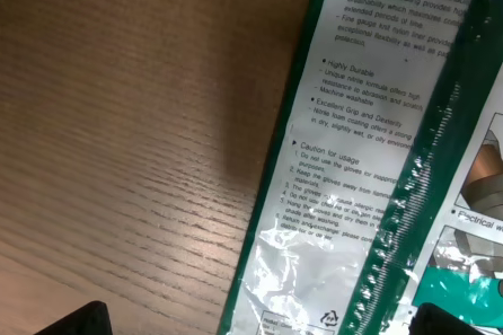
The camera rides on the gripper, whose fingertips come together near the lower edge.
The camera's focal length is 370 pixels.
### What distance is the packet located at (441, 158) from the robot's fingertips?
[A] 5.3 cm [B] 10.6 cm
B

